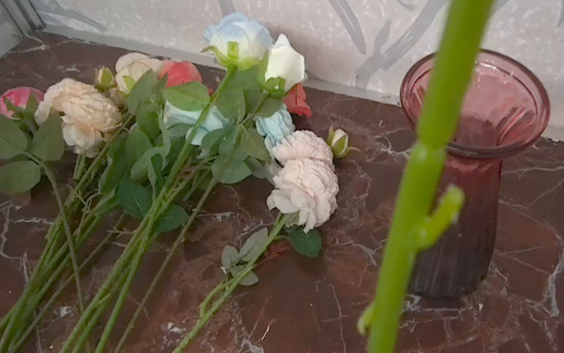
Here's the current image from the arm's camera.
Operator: Estimate how far from the lens the spot at (157,108) is. Measure in cm.
Robot: 56.4 cm
Operator: distance camera the spot at (114,214)
Measure in cm.
Robot: 54.3 cm
Operator: Pick the farther one: the spot at (46,141) or the spot at (160,14).
Robot: the spot at (160,14)
Operator: Check whether the distance from the camera to the spot at (499,167) is below 60 cm.
Robot: yes
Operator: What's the z-distance of the spot at (274,33) from the camera (cm)?
Robot: 64.1 cm
Operator: Estimate depth: the spot at (403,214). Measure in cm.
Robot: 6.5 cm
